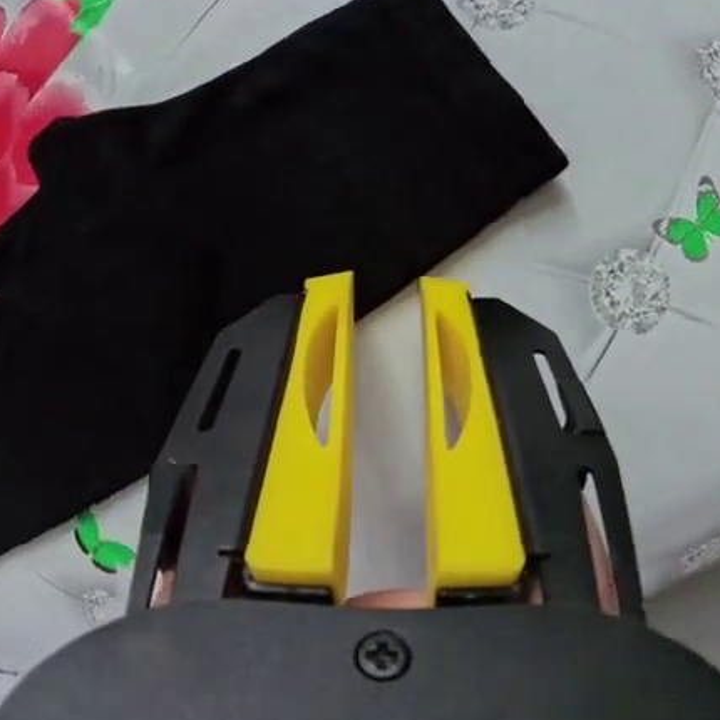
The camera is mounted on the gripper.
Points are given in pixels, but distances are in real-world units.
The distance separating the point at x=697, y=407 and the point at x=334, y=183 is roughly one hundred ninety-seven millimetres.
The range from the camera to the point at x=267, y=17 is one hundred ninety-two millimetres.
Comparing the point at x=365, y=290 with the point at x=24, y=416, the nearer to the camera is the point at x=365, y=290.
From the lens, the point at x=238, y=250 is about two hundred three millimetres away.
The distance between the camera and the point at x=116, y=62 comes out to two hundred seven millimetres.
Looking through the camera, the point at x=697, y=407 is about one hundred eighty-six millimetres away.
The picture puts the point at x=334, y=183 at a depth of one hundred ninety-five millimetres.
